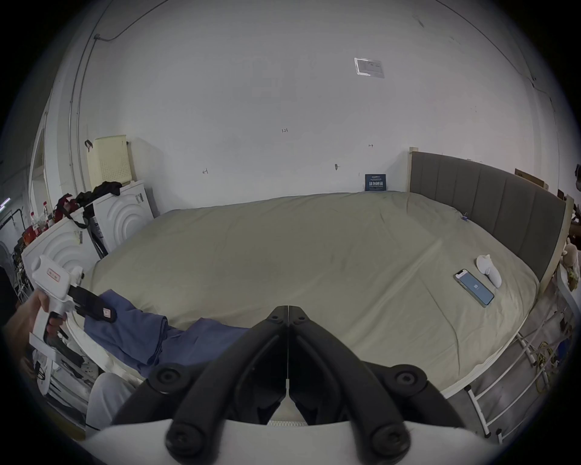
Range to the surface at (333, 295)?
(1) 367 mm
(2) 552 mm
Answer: 1
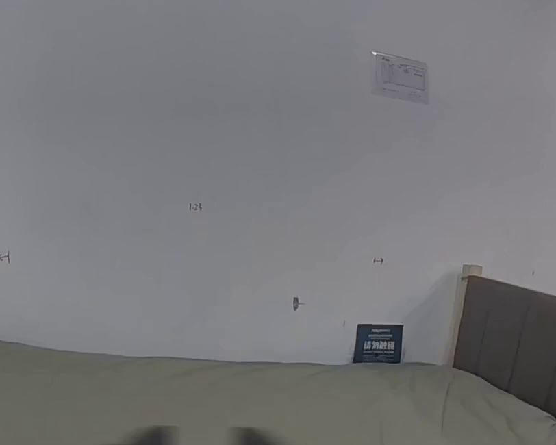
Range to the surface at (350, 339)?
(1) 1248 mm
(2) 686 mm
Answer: 1
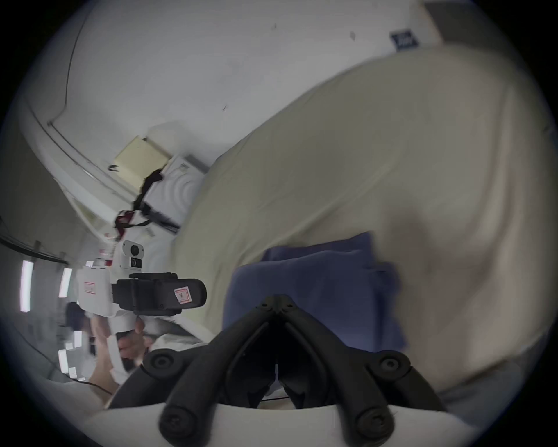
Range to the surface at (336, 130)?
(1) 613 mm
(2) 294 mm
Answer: 2
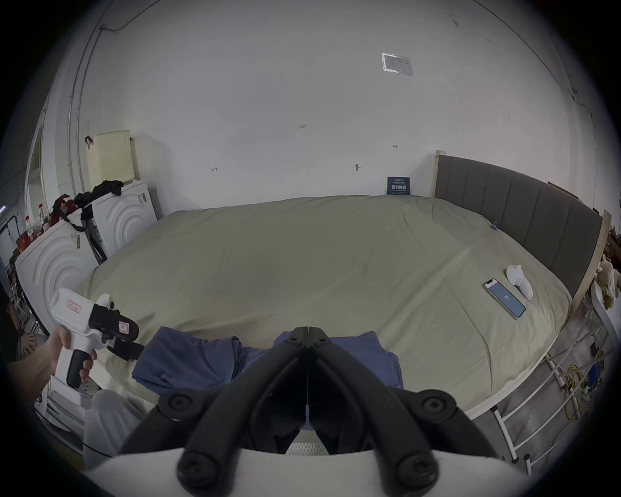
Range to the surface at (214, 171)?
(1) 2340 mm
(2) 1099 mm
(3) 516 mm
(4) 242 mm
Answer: 2
